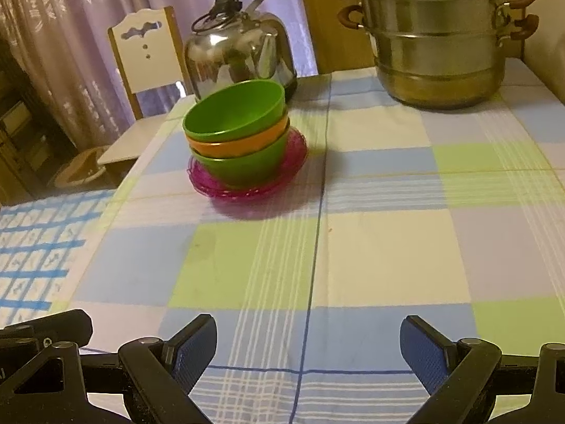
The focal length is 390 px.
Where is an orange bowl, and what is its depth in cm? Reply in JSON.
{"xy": [250, 144], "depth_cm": 48.5}
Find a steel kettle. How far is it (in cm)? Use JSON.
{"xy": [232, 45], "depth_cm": 66.9}
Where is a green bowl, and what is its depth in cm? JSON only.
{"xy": [244, 109], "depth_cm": 57.3}
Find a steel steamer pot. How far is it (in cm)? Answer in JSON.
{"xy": [435, 10], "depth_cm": 51.7}
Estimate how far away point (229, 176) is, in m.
0.524
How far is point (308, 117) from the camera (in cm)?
72.2
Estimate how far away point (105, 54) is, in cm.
165.7
